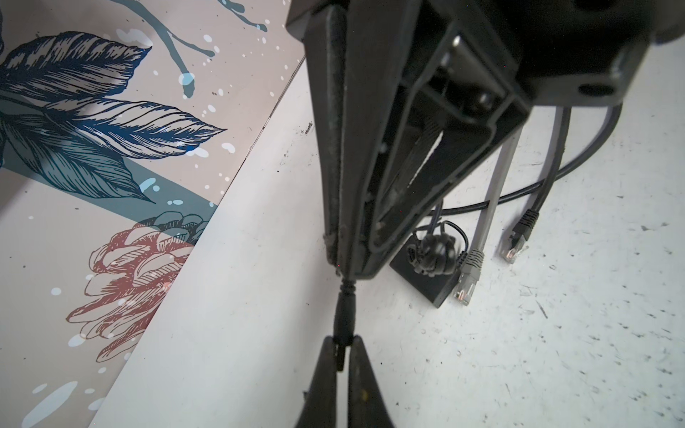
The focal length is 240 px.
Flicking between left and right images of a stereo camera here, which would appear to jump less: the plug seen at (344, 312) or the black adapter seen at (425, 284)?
the black adapter

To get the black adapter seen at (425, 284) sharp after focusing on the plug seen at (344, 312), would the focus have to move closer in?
no

